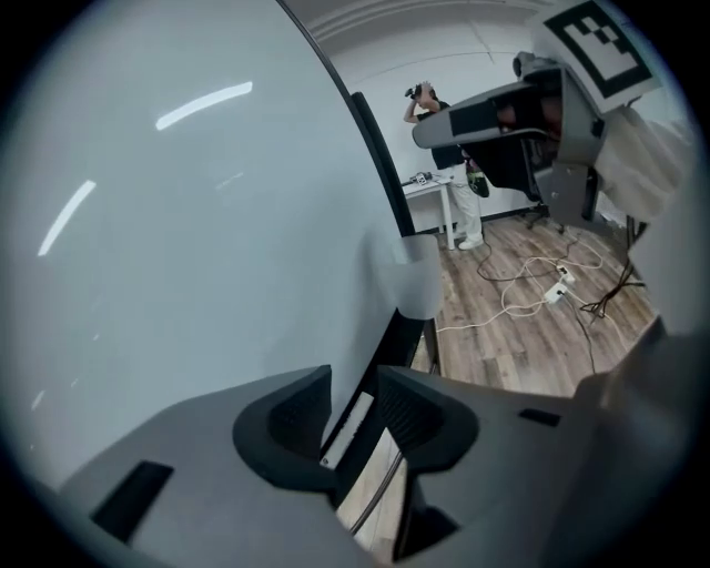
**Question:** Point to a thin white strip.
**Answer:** column 348, row 427

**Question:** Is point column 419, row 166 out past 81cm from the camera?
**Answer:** Yes.

